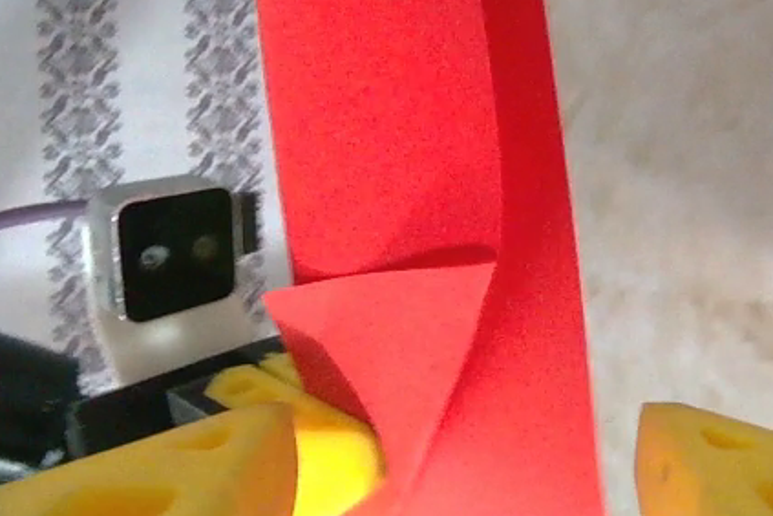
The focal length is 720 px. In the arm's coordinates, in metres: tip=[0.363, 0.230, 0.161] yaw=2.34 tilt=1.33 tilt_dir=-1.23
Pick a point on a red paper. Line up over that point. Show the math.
Red paper: at (432, 315)
Where the gripper would land: right of the image
Offset right in the image ≈ -0.075 m
Offset up in the image ≈ -0.003 m
Image right, in the arm's axes = (cos(yaw), sin(yaw)) = (cos(2.34), sin(2.34)) = (-0.696, 0.718)
Image up, in the arm's axes = (-sin(yaw), cos(yaw)) = (-0.718, -0.696)
Move = offset right * image right + offset up * image up = -0.075 * (-0.696, 0.718) + (-0.003) * (-0.718, -0.696) = (0.054, -0.052) m
Goal = tip + move = (0.363, 0.230) + (0.054, -0.052) = (0.417, 0.178) m
Length of the move = sqrt(0.054^2 + (-0.052)^2) = 0.075 m
Lined up before moving (within 0.02 m)? 0.075 >= 0.02, so no
